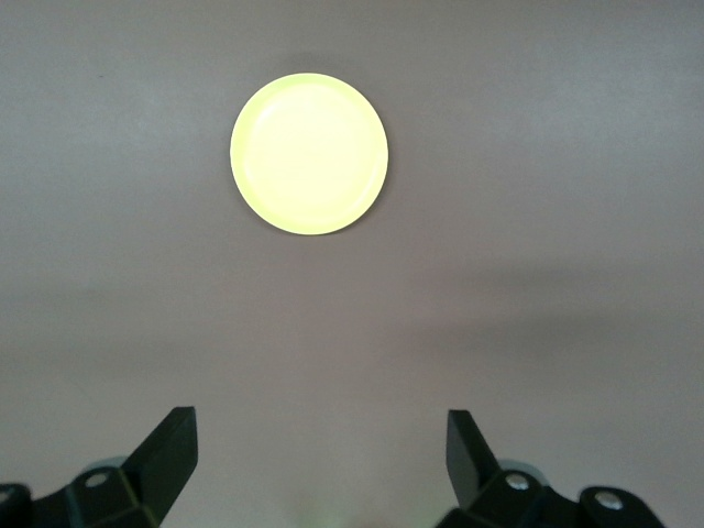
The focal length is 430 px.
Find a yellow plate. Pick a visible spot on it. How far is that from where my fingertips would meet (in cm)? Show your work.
Where the fingertips would meet: pixel (326, 420), depth ≈ 16.4 cm
Yellow plate: pixel (309, 149), depth ≈ 50.9 cm
Forward = object depth - fingertip depth = 50.9 - 16.4 = 34.5 cm
Right of the fingertips ≈ -4.3 cm
Down from the fingertips ≈ -19.9 cm
Total distance = √(forward² + right² + down²) = √(34.5² + (-4.3)² + (-19.9)²) = 40.1 cm
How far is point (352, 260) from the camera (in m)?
0.54
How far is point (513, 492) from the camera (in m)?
0.10
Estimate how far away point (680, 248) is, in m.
0.54
